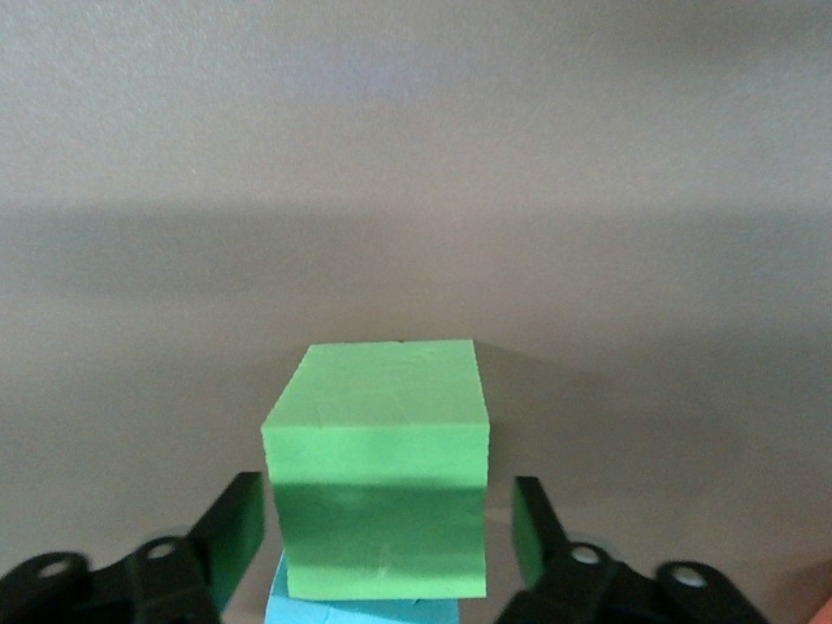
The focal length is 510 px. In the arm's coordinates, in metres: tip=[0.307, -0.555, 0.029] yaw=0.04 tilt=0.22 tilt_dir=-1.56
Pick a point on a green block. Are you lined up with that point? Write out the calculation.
Green block: at (377, 428)
Where the gripper would land: (388, 508)
Gap right in the picture ≈ 0.001 m
Gap up in the picture ≈ 0.046 m
Picture right, in the arm's axes = (cos(yaw), sin(yaw)) = (cos(0.04), sin(0.04)) = (0.999, 0.040)
Picture up, in the arm's axes = (-sin(yaw), cos(yaw)) = (-0.040, 0.999)
Move = gap right · picture right + gap up · picture up = 0.001 · (0.999, 0.040) + 0.046 · (-0.040, 0.999) = (-0.001, 0.046) m
New position = tip + move = (0.307, -0.555) + (-0.001, 0.046) = (0.306, -0.509) m
Length of the move = √((-0.001)² + 0.046²) = 0.046 m
Lined up (within 0.02 m)? 0.046 ≥ 0.02, so no
